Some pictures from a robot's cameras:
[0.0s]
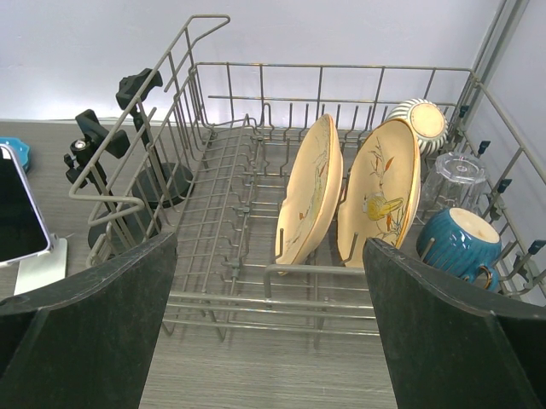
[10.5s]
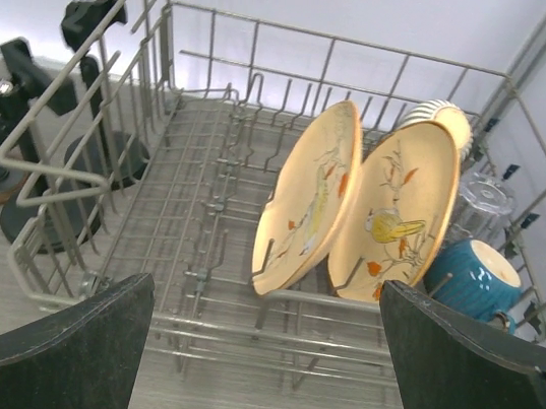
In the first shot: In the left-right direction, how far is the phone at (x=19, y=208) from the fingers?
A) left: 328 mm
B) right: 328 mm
A
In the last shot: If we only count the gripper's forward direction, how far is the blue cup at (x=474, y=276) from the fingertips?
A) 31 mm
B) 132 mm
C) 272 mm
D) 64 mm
B
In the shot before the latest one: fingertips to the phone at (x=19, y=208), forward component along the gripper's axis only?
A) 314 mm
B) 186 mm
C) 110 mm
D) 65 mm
B
